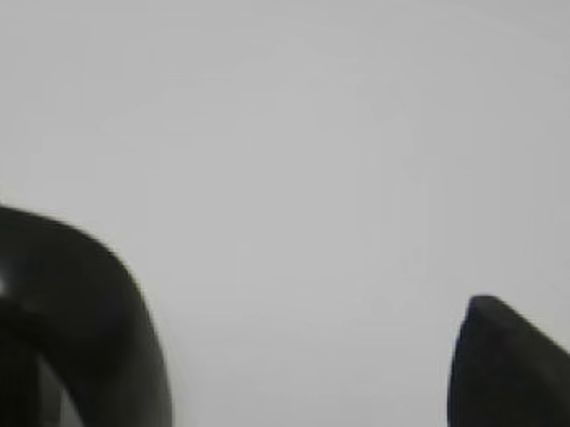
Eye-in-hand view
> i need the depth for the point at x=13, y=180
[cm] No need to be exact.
20 centimetres
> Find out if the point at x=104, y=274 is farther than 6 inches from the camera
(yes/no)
No
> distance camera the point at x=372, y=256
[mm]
182 millimetres
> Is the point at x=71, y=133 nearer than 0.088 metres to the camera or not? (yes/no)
No
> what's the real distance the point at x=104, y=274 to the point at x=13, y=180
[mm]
122 millimetres
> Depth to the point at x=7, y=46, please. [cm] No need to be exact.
25 centimetres
